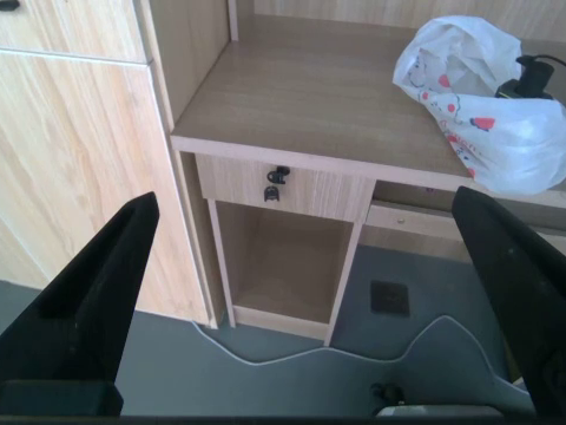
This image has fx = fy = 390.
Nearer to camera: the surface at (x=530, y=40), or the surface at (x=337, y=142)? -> surface at (x=337, y=142)
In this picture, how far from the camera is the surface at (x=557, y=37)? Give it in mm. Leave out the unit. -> 815
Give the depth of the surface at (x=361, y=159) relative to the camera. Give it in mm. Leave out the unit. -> 559
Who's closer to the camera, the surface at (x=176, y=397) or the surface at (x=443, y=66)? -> surface at (x=443, y=66)
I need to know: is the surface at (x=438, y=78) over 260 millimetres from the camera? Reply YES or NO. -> YES.
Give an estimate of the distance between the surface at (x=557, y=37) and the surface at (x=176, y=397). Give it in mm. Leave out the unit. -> 1185
